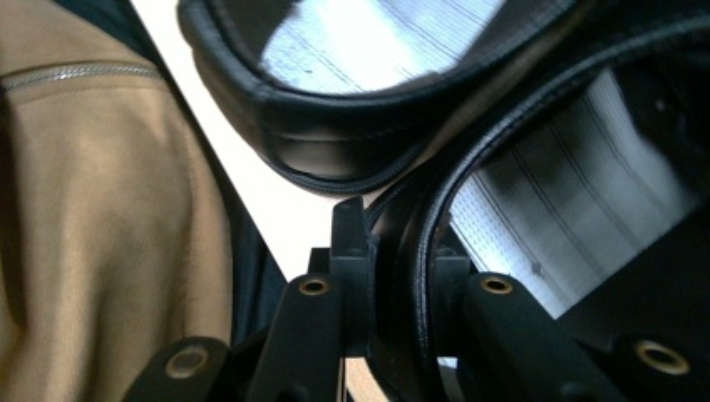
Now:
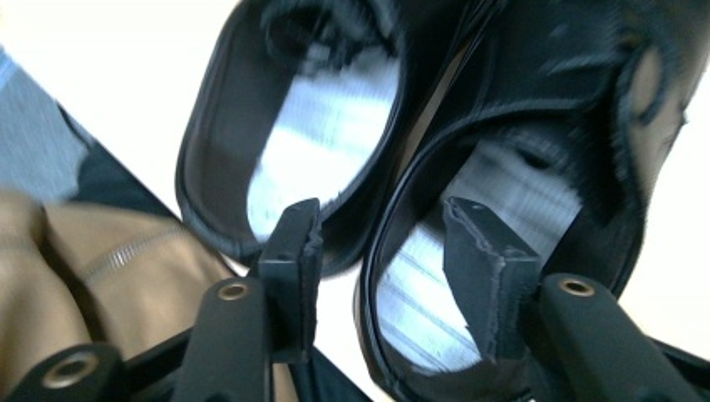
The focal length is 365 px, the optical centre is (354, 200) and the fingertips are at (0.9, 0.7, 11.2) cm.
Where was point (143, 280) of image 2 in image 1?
[86, 115]
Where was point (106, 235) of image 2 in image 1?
[51, 41]
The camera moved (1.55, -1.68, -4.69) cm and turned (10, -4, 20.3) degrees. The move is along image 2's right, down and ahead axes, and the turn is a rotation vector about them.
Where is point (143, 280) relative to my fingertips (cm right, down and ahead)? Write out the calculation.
In image 1: (86, 115)
Lens distortion: small
With the camera's turn undone = (86, 115) rotated by (-10, 4, -20.3) degrees = (123, 269)
Parallax in x = 123 − 143 = -20 px
Pixels from centre = 123 − 354 = -231 px
Depth = (focal length × move right − pixels from centre × move ahead) / parallax = (365 × 1.55 − (-231) × (-4.69)) / (-20) = (565.75 − 1083.39) / (-20) = -517.64 / (-20) = 25.9 cm
Right of the camera ≈ -15.1 cm
Down from the camera ≈ 5.7 cm
Offset = (right, down, depth) − fingertips = (-15.1, 5.7, 25.9) − (0.9, 0.7, 11.2) = (-16.0, 5.0, 14.7) cm
Between the fingers? no
